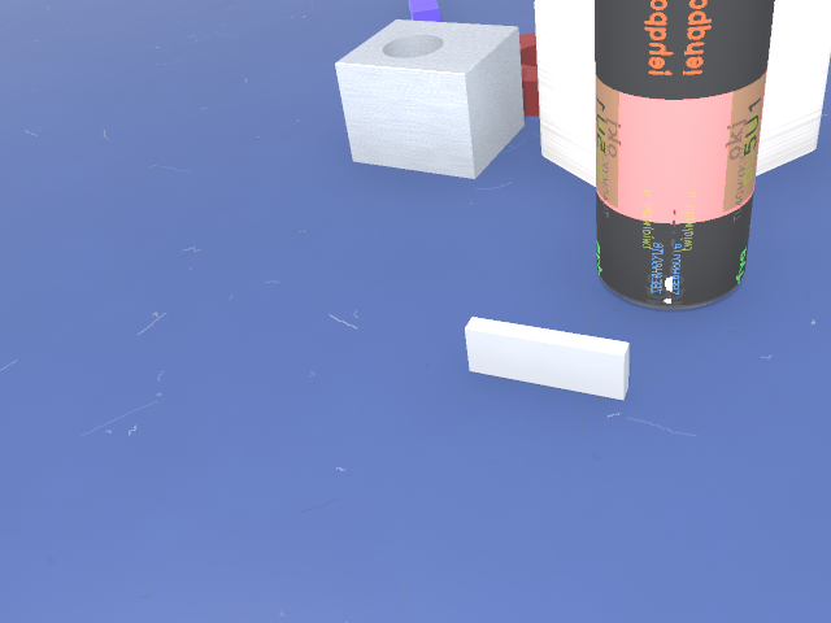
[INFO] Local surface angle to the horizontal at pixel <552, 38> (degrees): 90
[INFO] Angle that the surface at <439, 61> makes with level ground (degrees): 0
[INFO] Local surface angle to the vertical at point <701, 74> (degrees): 0
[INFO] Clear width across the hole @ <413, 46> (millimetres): 29
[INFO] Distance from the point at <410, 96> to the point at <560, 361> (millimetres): 171
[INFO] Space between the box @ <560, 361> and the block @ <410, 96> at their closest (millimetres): 131
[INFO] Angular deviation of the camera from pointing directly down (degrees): 54
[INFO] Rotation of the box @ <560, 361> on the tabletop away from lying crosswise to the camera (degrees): 24
